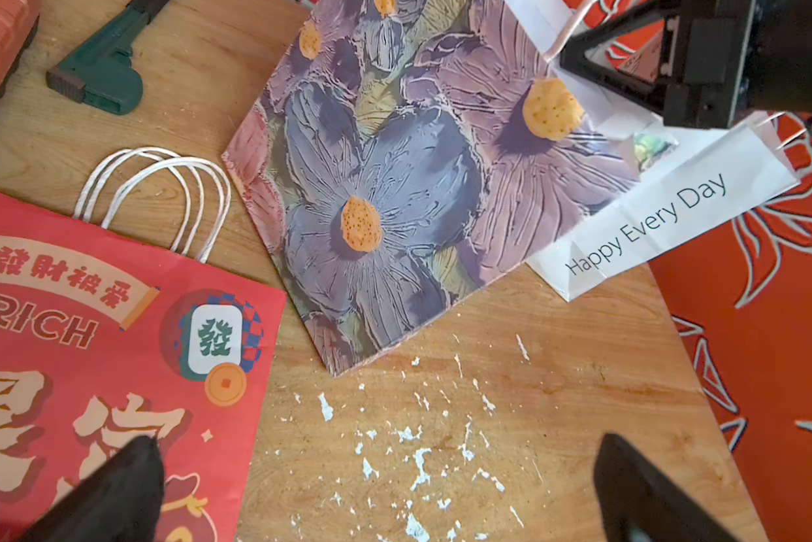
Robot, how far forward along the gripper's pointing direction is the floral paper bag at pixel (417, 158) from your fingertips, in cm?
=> Approximately 18.6 centimetres
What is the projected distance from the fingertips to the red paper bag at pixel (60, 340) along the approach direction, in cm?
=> Approximately 14.3 centimetres
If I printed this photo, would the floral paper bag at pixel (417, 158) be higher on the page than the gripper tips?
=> Yes
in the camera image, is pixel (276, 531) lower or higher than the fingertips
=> Lower
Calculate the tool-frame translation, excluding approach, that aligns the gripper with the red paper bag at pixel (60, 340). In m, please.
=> 0.193 metres left; 0.102 metres down
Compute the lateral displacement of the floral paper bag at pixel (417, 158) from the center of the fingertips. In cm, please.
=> 2.6 centimetres right
